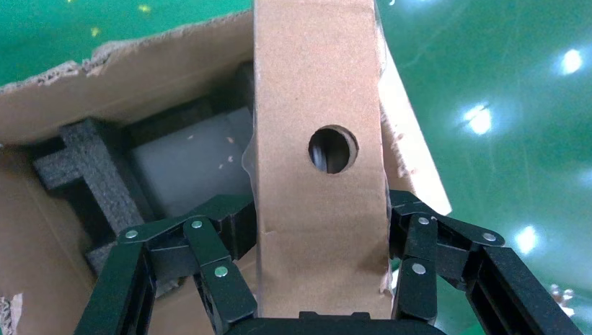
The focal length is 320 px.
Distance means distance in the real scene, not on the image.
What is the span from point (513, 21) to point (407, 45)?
0.881 feet

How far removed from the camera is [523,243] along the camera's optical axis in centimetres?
72.8

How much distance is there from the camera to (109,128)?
18.16 inches

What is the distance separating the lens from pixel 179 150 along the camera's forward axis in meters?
0.544

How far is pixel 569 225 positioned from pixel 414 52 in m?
0.585

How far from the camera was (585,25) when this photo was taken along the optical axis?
72.3cm

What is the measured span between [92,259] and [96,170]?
0.422 feet

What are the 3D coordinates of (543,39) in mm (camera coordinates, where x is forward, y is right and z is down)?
(700, 561, -290)

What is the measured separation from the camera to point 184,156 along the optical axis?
546 mm

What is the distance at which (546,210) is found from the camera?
0.735 m

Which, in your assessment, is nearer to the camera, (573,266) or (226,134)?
(226,134)

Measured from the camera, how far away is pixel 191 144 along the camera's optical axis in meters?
0.548

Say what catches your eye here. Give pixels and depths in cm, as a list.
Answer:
- box (79, 163): 40.1 cm

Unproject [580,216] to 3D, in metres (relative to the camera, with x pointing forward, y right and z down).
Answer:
(0.761, 0.704, 0.122)

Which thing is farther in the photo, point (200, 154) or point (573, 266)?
point (573, 266)

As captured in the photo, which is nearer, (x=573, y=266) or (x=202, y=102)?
(x=202, y=102)

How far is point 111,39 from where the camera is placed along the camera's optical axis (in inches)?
19.92

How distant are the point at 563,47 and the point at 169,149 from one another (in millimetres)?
888
